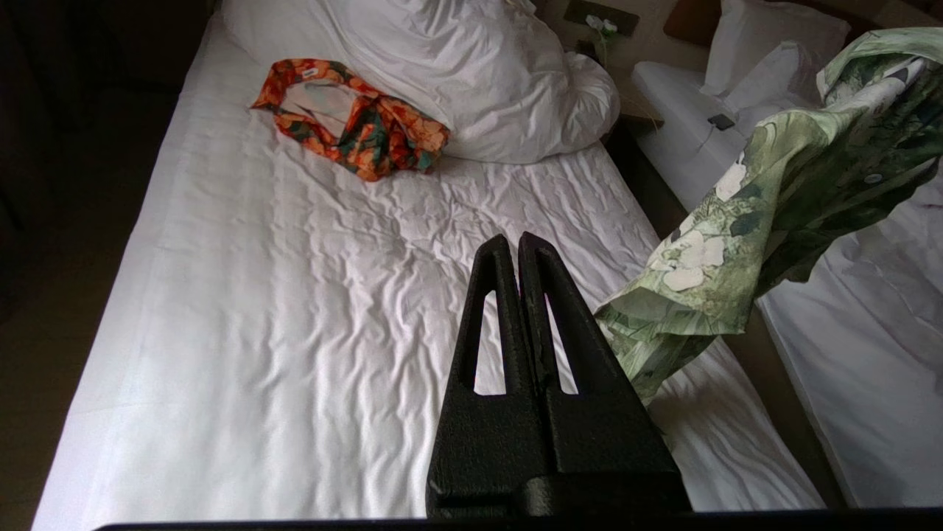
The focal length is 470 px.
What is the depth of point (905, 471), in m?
1.16
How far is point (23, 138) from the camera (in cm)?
133.4
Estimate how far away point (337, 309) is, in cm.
81.5
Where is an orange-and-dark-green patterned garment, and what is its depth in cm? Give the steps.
Pixel: (355, 124)
Opposite edges: (269, 73), (429, 168)
Size in the image = √((429 − 269)² + (168 − 73)²) = 186 px
Actual size ≈ 45.1 cm
Distance = focal length × actual size ÷ size in the image = 470 × 45.1 ÷ 186 = 114.0 cm
